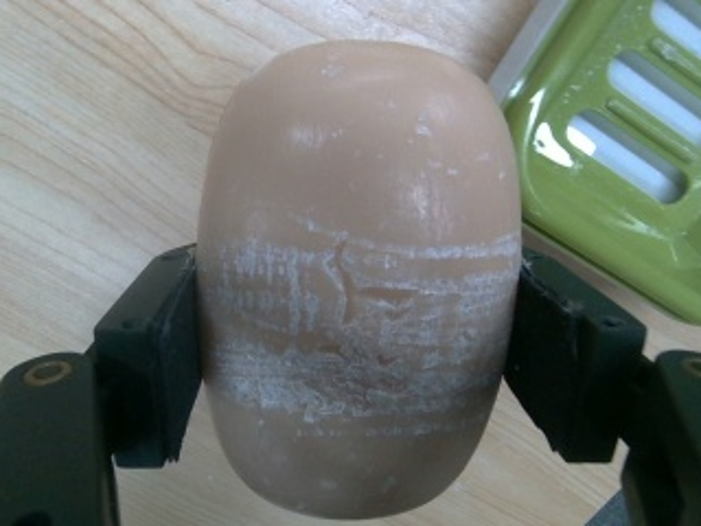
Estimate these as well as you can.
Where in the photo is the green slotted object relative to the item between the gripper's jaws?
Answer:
to its upper right
Is the camera more than 20in away from pixel (496, 489)? Answer yes or no.
Answer:
no
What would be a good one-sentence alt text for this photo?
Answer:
Two black gripper jaws on either side of a worn, tan bar of soap over a pale wood-grain surface.
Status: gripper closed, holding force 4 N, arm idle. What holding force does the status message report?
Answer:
4 N
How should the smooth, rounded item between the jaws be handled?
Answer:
gently but firmly, as it may slip
